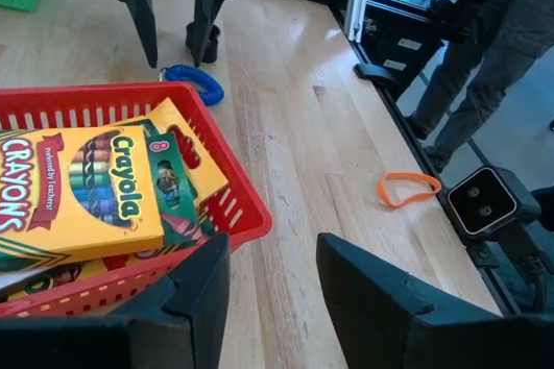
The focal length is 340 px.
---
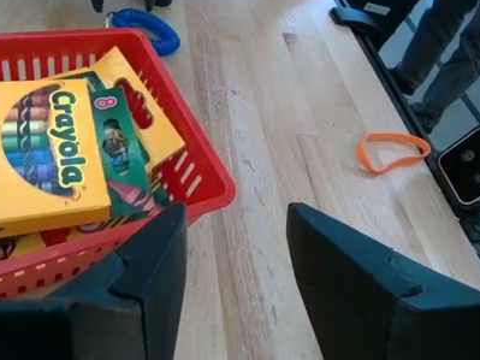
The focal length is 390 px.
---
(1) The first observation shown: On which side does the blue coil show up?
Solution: Left.
